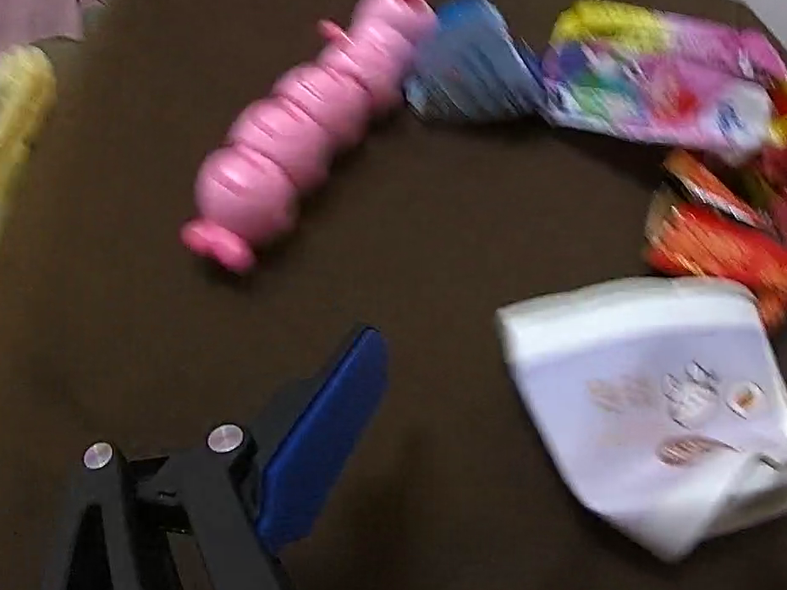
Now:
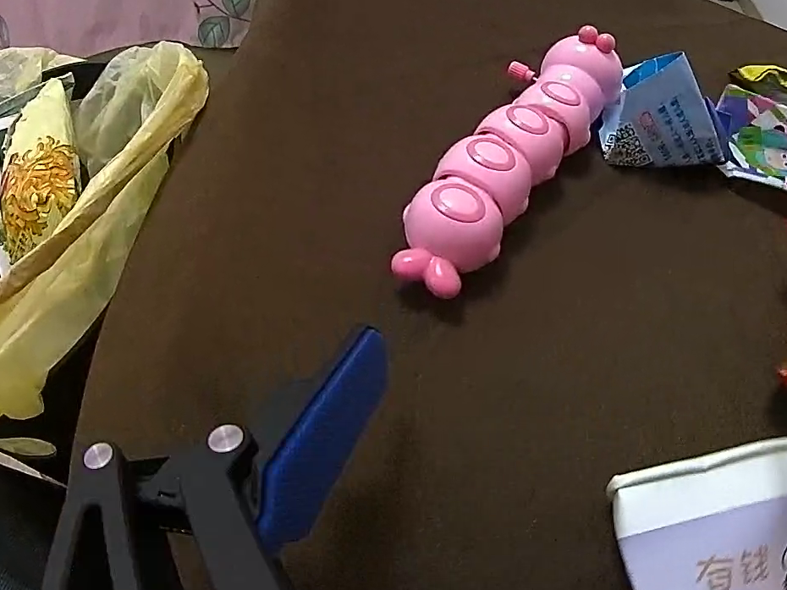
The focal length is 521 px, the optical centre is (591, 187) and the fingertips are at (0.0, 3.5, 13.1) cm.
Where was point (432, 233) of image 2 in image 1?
[217, 204]
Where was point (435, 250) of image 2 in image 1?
[221, 221]
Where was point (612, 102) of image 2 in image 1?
[422, 56]
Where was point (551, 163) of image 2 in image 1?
[351, 126]
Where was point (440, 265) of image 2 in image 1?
[228, 237]
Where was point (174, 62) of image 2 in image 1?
[20, 66]
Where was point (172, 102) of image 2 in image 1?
[16, 107]
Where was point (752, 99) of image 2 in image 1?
[585, 41]
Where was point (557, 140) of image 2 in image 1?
[355, 101]
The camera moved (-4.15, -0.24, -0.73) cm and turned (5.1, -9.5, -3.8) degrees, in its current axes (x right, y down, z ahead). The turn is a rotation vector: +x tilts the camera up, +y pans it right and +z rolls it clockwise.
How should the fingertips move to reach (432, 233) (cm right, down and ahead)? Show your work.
Match in image 1: (217, 204)
Lens distortion: too large to triangulate
Depth ≈ 14.8 cm
Right of the camera ≈ -4.7 cm
Down from the camera ≈ 1.3 cm
Offset = (right, down, depth) - fingertips = (-4.7, 1.3, 14.8) - (0.0, 3.5, 13.1) = (-4.7, -2.2, 1.7) cm
If I closed now, would that point be between the fingertips? no
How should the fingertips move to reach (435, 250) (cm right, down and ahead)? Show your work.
Match in image 1: (221, 221)
Lens distortion: too large to triangulate
Depth ≈ 14.8 cm
Right of the camera ≈ -4.6 cm
Down from the camera ≈ 1.8 cm
Offset = (right, down, depth) - fingertips = (-4.6, 1.8, 14.8) - (0.0, 3.5, 13.1) = (-4.6, -1.7, 1.7) cm
If I closed now, would that point be between the fingertips? no
